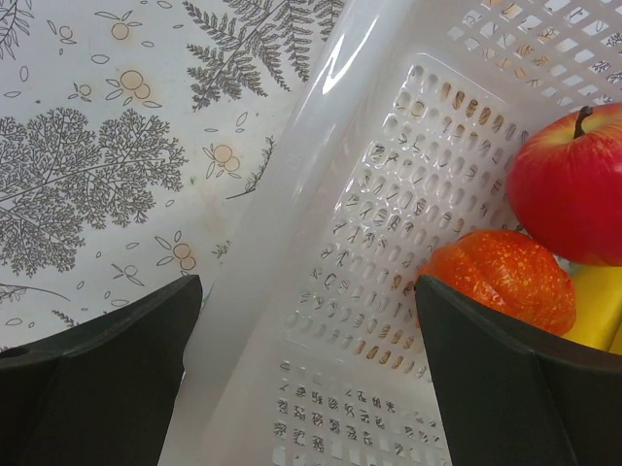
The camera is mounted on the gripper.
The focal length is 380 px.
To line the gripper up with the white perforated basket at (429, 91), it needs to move 6.8 cm right.
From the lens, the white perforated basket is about 21.5 cm away.
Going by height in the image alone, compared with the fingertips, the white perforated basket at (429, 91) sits higher.
